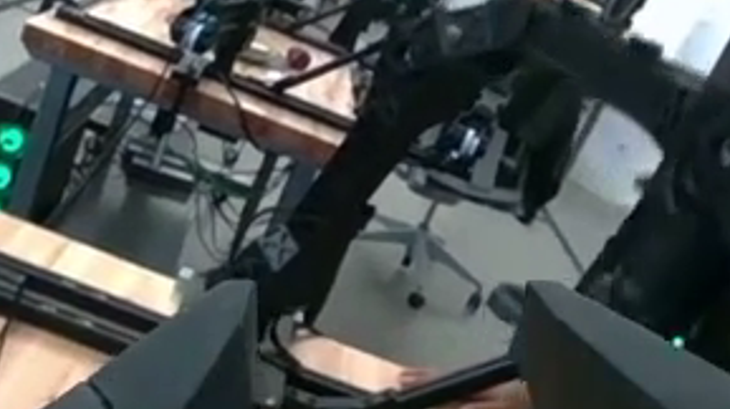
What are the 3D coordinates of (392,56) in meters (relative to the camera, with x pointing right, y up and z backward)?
(0.021, 0.118, -0.649)

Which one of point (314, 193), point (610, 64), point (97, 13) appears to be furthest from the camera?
point (97, 13)

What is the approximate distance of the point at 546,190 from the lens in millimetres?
3469

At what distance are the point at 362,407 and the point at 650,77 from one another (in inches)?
18.05

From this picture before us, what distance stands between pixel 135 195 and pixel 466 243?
70.33 inches

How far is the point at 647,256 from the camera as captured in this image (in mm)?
495

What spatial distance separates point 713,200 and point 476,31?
214 millimetres

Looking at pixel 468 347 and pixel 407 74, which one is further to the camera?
pixel 468 347

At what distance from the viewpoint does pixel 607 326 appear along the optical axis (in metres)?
0.091

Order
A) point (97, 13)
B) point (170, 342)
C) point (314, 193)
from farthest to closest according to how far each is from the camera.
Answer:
point (97, 13) → point (314, 193) → point (170, 342)

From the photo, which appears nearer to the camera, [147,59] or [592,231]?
[147,59]

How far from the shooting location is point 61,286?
82.6 cm

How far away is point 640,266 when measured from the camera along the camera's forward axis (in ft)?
1.629

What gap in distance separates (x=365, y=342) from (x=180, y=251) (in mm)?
727

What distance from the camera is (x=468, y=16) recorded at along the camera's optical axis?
1.982ft

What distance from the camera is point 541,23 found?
0.571 meters

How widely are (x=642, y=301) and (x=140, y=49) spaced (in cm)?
154.0

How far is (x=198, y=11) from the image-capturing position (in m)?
1.645

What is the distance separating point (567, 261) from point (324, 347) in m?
3.578

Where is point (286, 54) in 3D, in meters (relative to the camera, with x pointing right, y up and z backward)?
(-0.215, 0.410, -2.211)

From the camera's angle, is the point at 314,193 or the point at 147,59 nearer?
the point at 314,193

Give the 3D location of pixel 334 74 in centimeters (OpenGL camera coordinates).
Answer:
(-8.3, 34.8, -217.6)

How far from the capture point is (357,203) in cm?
71.7
